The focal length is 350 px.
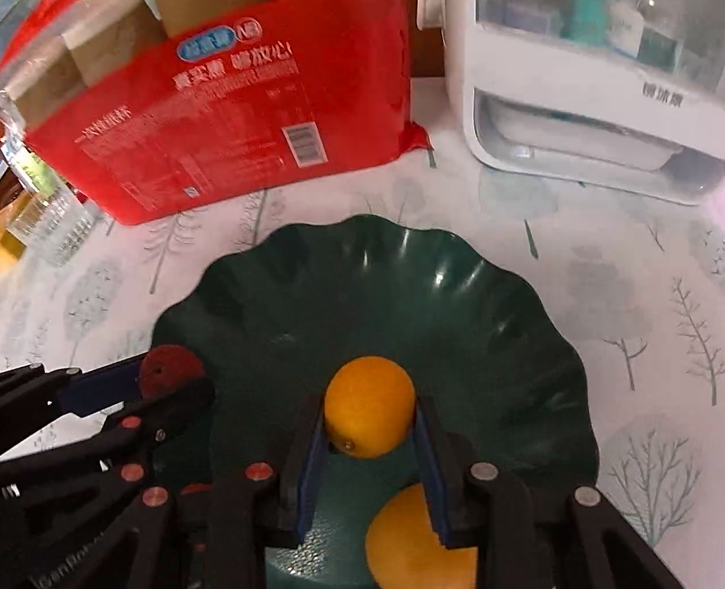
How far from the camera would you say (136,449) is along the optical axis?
88 mm

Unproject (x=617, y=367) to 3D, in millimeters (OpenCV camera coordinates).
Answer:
(143, 39, 155)

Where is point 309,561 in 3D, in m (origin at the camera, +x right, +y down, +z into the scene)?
(-0.026, 0.125, 0.129)

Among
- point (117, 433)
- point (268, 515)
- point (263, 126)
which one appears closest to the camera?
point (268, 515)

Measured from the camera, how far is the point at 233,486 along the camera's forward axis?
0.220ft

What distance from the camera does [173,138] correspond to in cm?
19.4

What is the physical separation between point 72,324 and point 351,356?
0.262m

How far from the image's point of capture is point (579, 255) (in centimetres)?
19.4

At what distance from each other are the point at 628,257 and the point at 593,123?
94mm

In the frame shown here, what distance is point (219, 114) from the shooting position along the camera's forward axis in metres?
0.186

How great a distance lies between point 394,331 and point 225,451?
0.109m

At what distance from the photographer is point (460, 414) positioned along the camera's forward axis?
0.152m

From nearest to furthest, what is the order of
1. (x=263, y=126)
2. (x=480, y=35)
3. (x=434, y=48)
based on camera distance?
(x=480, y=35) < (x=263, y=126) < (x=434, y=48)

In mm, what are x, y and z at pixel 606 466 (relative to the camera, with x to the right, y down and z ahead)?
(125, 86, 131)

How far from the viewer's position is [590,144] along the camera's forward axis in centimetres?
19.8

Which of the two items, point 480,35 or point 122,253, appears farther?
point 122,253

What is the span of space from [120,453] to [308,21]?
0.206m

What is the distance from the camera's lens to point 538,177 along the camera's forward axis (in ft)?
0.758

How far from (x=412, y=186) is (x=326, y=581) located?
248 millimetres

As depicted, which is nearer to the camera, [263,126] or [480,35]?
[480,35]

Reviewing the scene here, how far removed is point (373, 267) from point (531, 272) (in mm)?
95

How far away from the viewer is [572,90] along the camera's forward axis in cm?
14.5
